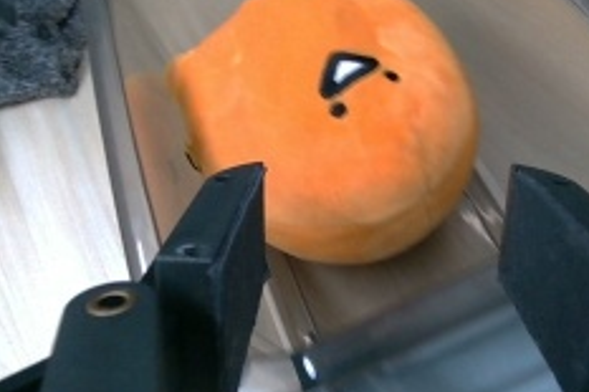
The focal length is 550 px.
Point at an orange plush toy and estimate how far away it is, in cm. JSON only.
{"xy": [332, 147], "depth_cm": 19.9}
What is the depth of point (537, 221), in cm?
9.1
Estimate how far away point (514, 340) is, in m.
0.147
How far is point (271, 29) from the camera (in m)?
0.226
